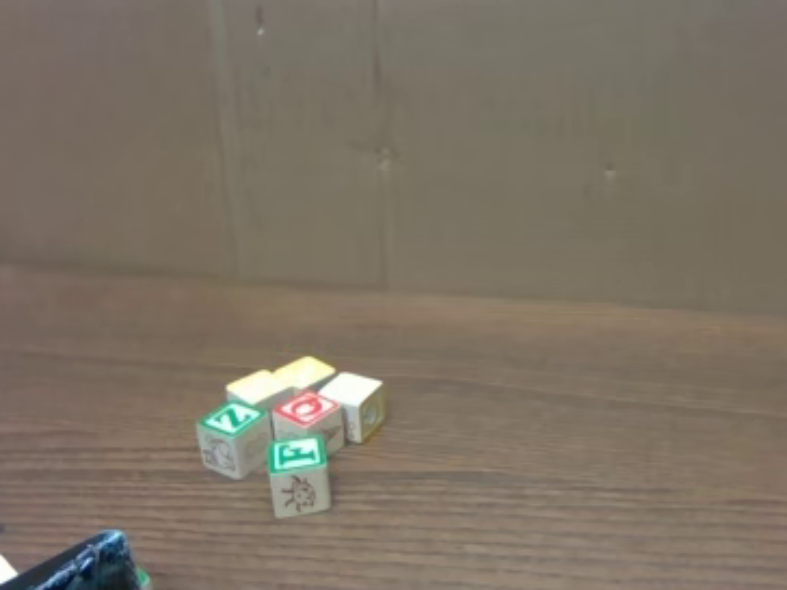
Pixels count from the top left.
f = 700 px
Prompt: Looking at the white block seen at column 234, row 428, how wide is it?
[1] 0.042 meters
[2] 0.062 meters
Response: 1

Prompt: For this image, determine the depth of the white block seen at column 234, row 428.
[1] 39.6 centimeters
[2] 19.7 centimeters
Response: 1

